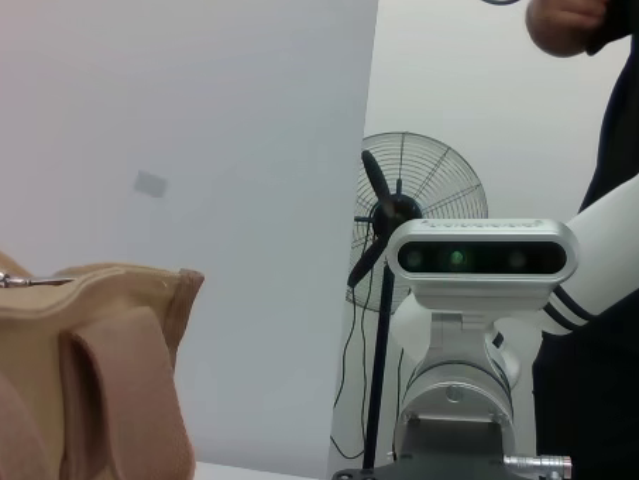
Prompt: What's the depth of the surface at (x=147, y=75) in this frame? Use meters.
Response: Somewhere near 0.818 m.

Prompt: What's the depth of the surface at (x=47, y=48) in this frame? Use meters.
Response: Somewhere near 0.822 m.

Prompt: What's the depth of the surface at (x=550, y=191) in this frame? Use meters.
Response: Somewhere near 2.158 m.

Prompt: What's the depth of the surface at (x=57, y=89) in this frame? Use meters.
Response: Somewhere near 0.824 m.

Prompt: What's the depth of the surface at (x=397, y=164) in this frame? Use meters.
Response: Somewhere near 2.204 m.

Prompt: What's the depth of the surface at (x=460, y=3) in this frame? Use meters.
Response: Somewhere near 2.161 m.

